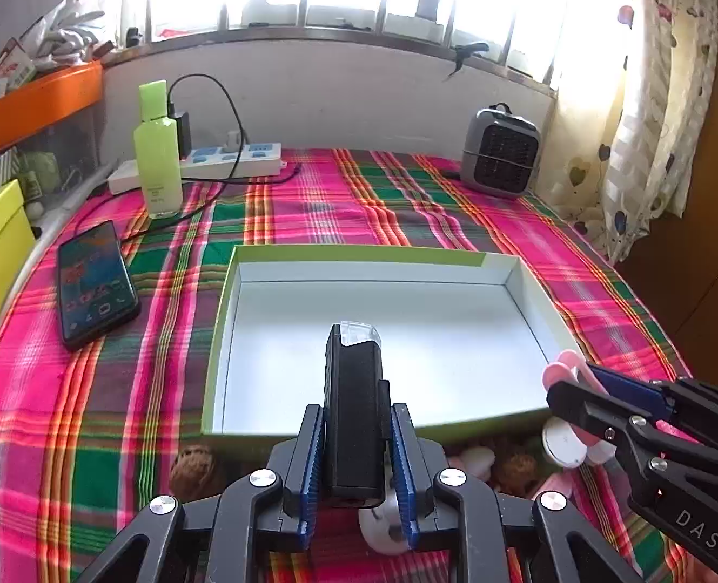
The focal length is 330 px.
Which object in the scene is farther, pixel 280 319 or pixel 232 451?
pixel 280 319

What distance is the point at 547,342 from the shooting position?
23.3 cm

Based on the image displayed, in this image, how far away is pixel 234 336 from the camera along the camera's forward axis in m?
0.21

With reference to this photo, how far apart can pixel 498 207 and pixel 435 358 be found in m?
0.32

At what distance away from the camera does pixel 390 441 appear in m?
0.10

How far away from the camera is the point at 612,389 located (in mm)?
125

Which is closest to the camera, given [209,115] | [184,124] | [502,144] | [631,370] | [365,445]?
[365,445]

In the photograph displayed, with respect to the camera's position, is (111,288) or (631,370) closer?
(111,288)

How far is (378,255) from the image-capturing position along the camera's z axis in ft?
0.84

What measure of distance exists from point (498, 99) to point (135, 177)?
69.8cm

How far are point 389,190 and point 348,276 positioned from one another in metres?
0.21

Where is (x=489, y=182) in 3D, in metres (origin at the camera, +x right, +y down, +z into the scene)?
(0.195, -0.168, 0.457)

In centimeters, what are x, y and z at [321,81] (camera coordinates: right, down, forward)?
(-6.6, -38.6, 51.7)

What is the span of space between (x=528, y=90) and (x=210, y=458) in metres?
0.84

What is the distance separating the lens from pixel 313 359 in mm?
207

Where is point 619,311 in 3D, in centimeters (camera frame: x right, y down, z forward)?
(31.0, 1.4, 30.7)

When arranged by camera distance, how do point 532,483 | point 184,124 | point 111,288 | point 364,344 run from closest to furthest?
point 364,344
point 532,483
point 111,288
point 184,124

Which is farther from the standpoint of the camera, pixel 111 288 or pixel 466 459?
pixel 111 288

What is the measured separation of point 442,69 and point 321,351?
610mm

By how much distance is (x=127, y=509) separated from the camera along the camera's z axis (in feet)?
0.38

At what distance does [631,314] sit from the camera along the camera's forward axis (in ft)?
1.01

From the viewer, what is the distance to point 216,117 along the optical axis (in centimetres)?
50.8

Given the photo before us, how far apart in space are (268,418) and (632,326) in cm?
39.0
